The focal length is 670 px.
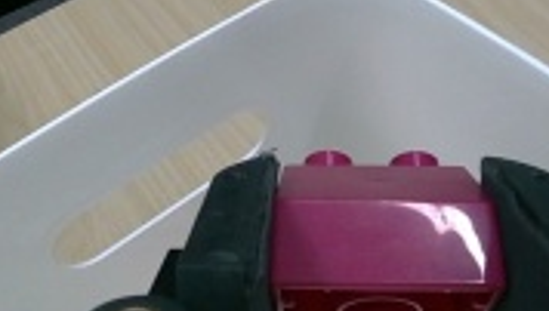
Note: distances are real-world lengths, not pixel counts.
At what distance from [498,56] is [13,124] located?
0.30 m

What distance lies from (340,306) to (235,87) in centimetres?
13.4

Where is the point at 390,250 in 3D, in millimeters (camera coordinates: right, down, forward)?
(16, 13, 90)

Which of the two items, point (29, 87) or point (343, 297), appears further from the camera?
point (29, 87)

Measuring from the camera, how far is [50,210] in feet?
0.67

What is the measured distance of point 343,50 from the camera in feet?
0.75

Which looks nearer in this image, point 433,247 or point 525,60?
point 433,247

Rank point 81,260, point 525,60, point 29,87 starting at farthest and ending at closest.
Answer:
point 29,87
point 81,260
point 525,60

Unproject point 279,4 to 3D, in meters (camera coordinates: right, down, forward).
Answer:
(0.002, -0.047, 0.208)

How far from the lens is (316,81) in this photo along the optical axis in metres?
0.24

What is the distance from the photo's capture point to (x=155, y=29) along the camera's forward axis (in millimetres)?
430

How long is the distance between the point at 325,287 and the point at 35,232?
13.9cm

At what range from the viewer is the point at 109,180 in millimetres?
211

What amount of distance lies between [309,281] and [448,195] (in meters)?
0.02

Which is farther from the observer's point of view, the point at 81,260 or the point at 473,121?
the point at 81,260

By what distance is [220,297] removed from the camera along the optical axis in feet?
0.24

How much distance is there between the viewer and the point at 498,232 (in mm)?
90

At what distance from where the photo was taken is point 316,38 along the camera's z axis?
0.732 feet

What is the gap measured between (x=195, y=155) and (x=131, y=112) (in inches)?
6.50

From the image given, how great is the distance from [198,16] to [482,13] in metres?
0.18

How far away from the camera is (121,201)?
35.3 centimetres

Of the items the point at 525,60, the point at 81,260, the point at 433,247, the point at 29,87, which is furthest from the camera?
the point at 29,87

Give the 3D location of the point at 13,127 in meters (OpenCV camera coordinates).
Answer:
(-0.149, -0.016, 0.396)
